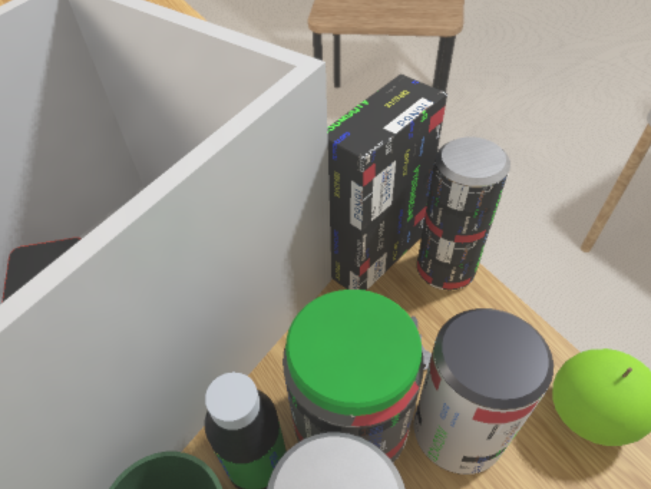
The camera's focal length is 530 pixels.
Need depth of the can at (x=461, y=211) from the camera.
About 408 millimetres.
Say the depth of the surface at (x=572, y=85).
About 2116 millimetres.
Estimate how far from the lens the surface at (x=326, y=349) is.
About 310 millimetres.
